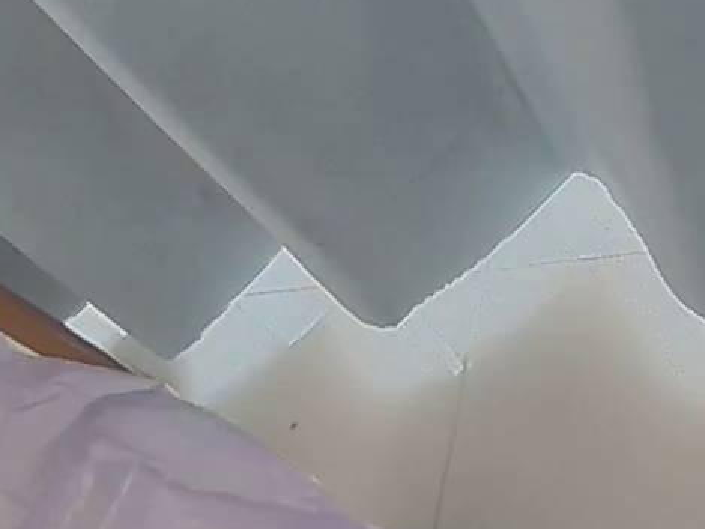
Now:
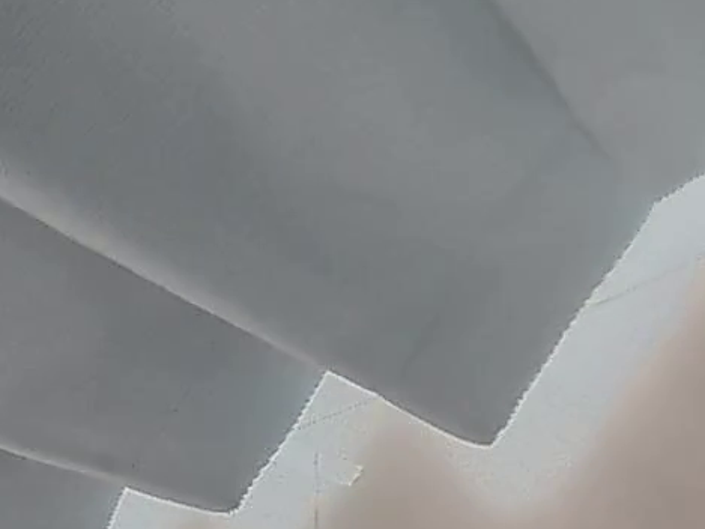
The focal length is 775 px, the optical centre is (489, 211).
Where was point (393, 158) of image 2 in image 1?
out of view
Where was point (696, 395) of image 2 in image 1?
out of view
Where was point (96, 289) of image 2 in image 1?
[407, 36]
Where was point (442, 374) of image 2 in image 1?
out of view
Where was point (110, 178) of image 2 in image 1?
out of view
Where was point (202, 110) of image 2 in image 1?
out of view
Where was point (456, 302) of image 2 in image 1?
out of view
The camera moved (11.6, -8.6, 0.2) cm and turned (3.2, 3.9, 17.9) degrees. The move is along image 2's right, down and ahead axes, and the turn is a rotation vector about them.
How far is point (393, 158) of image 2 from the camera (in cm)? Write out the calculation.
Match in image 1: out of view, so can't triangulate
Depth by eye: about 30.0 cm
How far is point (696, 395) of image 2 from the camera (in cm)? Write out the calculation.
Match in image 1: out of view, so can't triangulate
Depth by eye: about 44.8 cm
